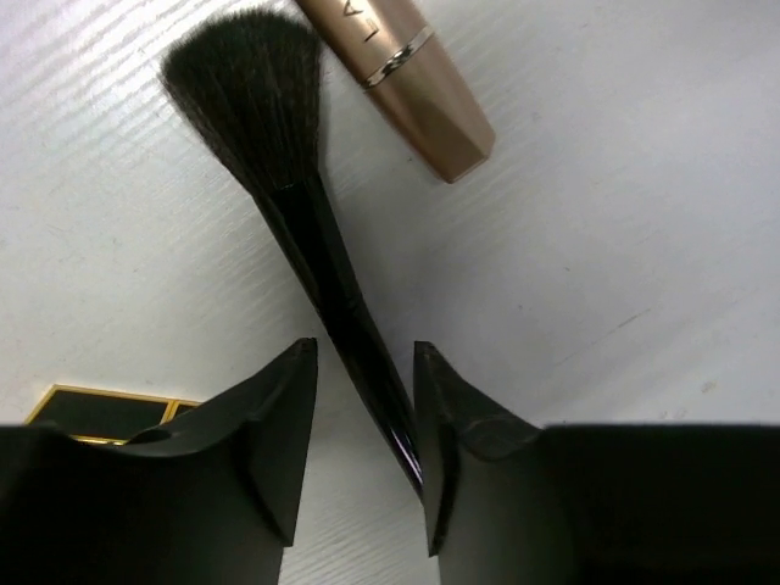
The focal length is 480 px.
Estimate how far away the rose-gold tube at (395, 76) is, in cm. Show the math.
True size ≈ 2.0 cm
Edges: (368, 97), (440, 42)
Size in the image = √((440 − 368)² + (97 − 42)²) = 91 px
Distance = focal length × true size / size in the image = 480 × 2.0 / 91 = 10.5 cm
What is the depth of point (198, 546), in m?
0.06
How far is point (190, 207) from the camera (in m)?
0.13
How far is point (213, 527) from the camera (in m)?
0.07
